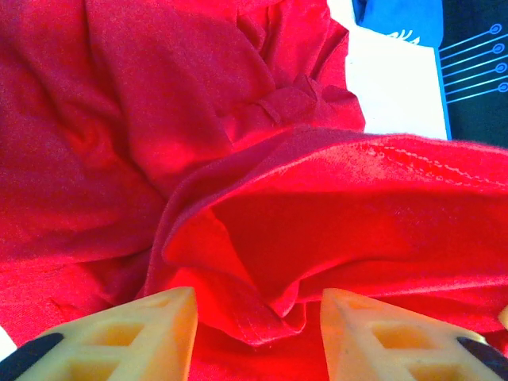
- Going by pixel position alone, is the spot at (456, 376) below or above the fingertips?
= Below.
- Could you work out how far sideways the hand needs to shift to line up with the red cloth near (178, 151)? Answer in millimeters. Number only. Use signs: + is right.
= -51
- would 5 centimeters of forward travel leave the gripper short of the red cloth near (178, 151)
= Yes.
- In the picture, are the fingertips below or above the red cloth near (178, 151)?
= Below.
